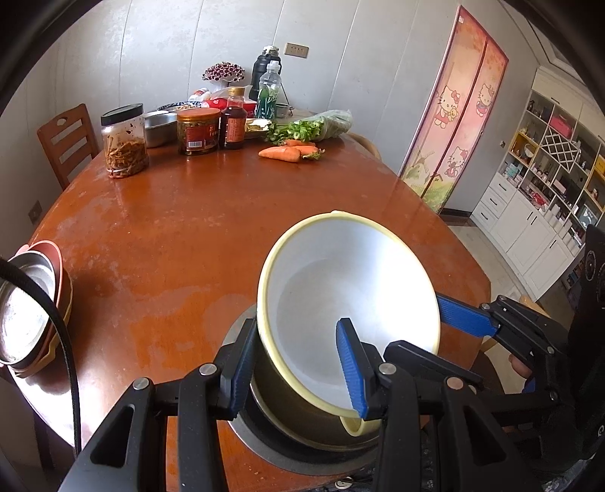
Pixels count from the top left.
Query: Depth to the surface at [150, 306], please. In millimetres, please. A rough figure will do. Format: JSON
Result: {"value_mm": 191}
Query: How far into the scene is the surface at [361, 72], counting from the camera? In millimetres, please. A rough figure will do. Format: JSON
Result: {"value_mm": 965}
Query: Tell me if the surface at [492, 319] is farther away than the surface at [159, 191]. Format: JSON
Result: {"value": false}
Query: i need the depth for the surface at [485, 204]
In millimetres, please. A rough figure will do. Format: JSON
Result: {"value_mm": 2163}
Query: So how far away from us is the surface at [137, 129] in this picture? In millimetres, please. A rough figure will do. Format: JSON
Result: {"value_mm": 297}
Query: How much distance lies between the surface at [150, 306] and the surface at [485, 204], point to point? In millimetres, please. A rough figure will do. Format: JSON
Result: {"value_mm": 3265}
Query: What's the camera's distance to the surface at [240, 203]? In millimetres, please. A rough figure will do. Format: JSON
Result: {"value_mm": 330}
